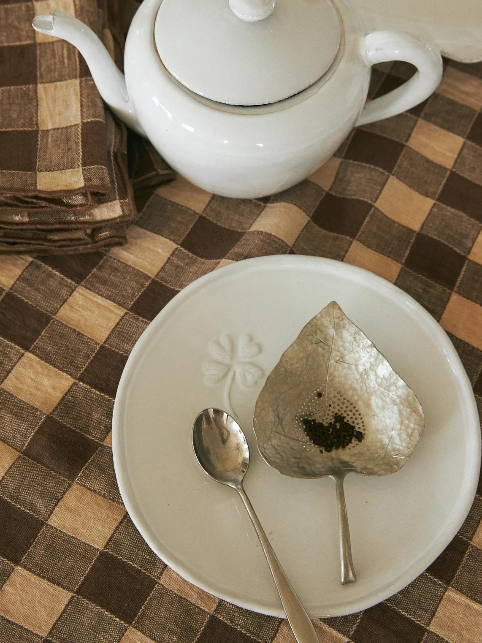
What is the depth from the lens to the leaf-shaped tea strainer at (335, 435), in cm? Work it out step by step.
Edges: (330, 303), (351, 582)
Real size across the line of sight: about 21.9 cm
Apparent size = sqrt((351 - 330)^2 + (582 - 303)^2) = 280 px
Focal length: about 610 px
Distance = focal length * real size / apparent size = 610 * 21.9 / 280 = 47.7 cm
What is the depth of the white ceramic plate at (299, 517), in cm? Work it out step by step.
Edges: (111, 436), (480, 436)
Real size across the line of sight: about 28.8 cm
Apparent size = 480 - 111 = 369 px
Distance = focal length * real size / apparent size = 610 * 28.8 / 369 = 47.6 cm
